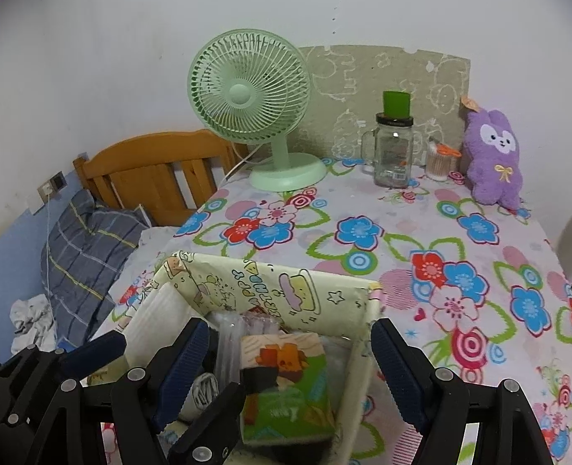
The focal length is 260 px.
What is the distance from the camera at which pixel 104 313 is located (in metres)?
0.651

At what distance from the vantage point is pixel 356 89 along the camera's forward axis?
49.8 centimetres

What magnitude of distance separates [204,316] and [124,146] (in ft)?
2.632

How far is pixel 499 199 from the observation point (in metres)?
0.377

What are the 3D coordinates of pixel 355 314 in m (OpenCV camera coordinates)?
(0.057, 0.067, 0.198)

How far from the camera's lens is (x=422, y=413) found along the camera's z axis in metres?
0.056

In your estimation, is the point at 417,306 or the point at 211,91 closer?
the point at 417,306

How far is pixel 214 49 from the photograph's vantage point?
1.059ft

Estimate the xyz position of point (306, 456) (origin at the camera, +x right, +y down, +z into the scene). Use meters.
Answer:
(0.014, 0.155, 0.128)

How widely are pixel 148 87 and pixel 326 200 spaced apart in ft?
2.177

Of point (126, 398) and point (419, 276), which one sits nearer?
point (126, 398)

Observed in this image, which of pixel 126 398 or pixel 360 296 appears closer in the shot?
pixel 126 398

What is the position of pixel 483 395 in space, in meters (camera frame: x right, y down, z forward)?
(0.065, 0.052, 0.052)

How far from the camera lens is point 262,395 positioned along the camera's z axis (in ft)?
0.406

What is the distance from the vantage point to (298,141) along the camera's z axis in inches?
24.57

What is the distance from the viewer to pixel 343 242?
14.26 inches

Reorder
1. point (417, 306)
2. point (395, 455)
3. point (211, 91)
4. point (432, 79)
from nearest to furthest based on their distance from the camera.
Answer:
point (395, 455) → point (417, 306) → point (211, 91) → point (432, 79)

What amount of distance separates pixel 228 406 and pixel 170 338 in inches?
4.72

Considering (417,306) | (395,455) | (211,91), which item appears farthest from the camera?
(211,91)

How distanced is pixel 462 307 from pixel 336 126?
1.574 feet

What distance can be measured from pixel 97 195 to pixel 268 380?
1.284 meters

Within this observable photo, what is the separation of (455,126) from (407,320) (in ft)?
1.555

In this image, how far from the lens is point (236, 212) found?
1.549ft
